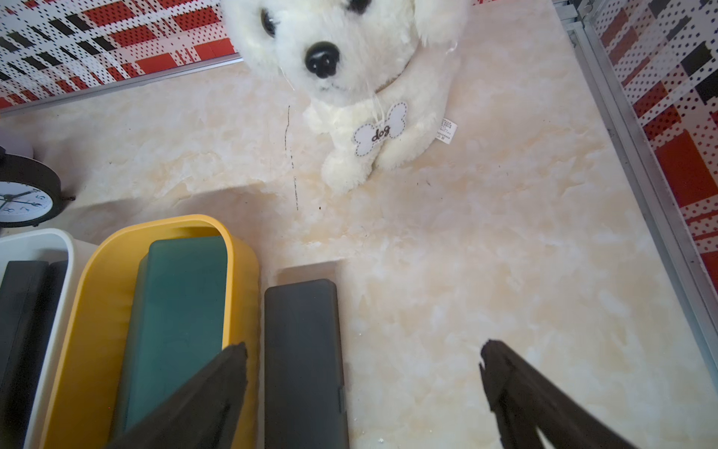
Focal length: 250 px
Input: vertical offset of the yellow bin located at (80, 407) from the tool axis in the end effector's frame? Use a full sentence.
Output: In the wrist camera image, the vertical offset of the yellow bin from the gripper's pointing line is 6.1 inches down.
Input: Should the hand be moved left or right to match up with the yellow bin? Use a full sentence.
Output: Measured against the claw, the yellow bin lies left.
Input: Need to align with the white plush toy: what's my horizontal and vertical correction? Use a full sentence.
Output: The gripper is lined up with the white plush toy once it moves 0.1 inches right and 4.0 inches up.
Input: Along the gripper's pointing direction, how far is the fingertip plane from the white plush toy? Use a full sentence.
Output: Projected onto the approach axis, the distance from the fingertips to the white plush toy comes to 4.0 inches.
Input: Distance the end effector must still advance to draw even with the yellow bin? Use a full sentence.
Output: Along the tool axis, the yellow bin sits beyond the tool tip by 2.7 inches.
